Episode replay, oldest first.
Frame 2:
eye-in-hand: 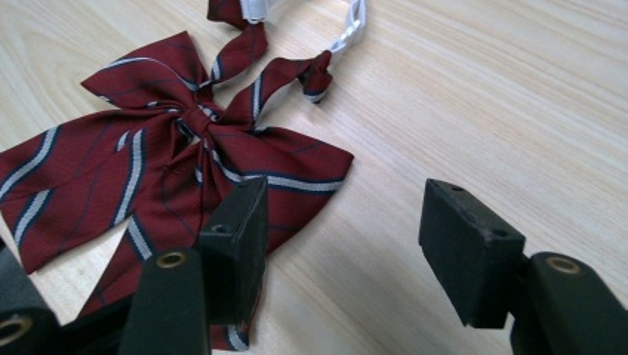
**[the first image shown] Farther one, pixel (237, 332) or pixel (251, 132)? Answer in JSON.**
{"estimate": "pixel (251, 132)"}

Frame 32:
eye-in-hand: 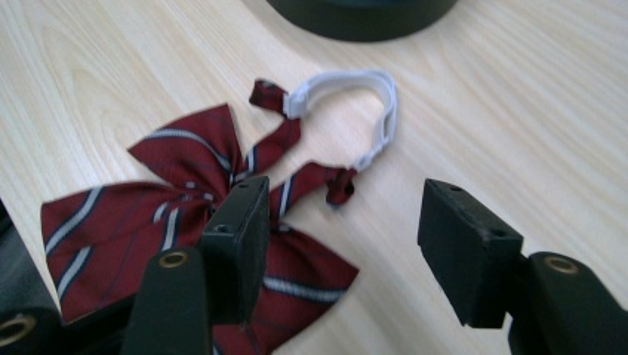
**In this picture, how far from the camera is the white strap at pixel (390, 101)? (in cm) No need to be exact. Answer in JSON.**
{"estimate_cm": 19}

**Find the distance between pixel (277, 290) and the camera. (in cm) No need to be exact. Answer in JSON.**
{"estimate_cm": 15}

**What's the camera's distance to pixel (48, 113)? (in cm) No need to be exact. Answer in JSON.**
{"estimate_cm": 19}

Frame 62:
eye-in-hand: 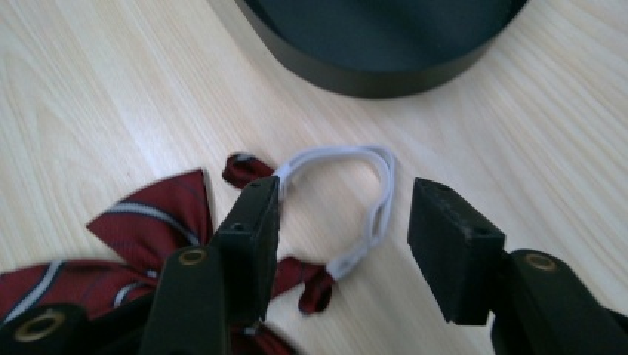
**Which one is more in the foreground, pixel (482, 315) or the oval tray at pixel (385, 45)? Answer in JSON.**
{"estimate": "pixel (482, 315)"}

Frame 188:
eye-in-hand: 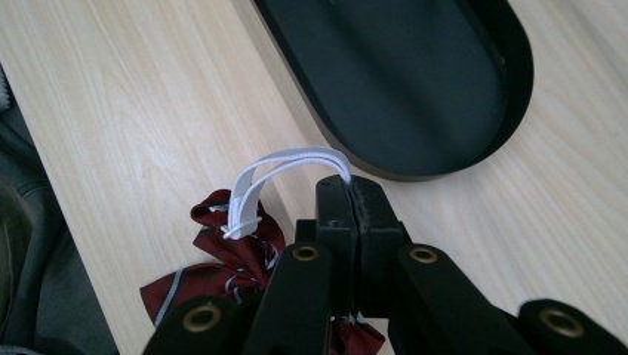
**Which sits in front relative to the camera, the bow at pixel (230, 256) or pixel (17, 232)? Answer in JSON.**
{"estimate": "bow at pixel (230, 256)"}

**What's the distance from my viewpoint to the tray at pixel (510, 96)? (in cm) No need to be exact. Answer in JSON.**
{"estimate_cm": 24}

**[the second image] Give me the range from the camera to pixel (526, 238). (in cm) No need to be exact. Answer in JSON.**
{"estimate_cm": 16}

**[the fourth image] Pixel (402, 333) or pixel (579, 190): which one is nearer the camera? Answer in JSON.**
{"estimate": "pixel (402, 333)"}

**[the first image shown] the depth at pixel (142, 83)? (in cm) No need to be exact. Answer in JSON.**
{"estimate_cm": 15}

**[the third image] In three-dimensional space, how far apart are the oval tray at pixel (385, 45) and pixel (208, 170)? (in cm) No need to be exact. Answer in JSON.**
{"estimate_cm": 12}

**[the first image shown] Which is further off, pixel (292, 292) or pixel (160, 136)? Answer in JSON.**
{"estimate": "pixel (160, 136)"}

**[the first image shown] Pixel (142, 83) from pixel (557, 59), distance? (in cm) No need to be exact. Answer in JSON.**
{"estimate_cm": 20}

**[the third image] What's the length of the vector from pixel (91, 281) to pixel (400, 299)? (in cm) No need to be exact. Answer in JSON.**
{"estimate_cm": 15}

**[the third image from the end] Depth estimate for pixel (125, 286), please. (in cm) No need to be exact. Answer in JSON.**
{"estimate_cm": 16}

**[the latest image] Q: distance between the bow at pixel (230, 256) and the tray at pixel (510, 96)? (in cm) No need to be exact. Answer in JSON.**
{"estimate_cm": 23}

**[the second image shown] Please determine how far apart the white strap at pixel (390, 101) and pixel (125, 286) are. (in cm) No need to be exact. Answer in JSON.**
{"estimate_cm": 17}

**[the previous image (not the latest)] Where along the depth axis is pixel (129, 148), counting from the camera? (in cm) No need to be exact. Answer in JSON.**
{"estimate_cm": 17}

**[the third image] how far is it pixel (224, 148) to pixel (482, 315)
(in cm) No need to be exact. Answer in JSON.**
{"estimate_cm": 14}

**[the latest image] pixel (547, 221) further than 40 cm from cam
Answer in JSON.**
{"estimate": false}

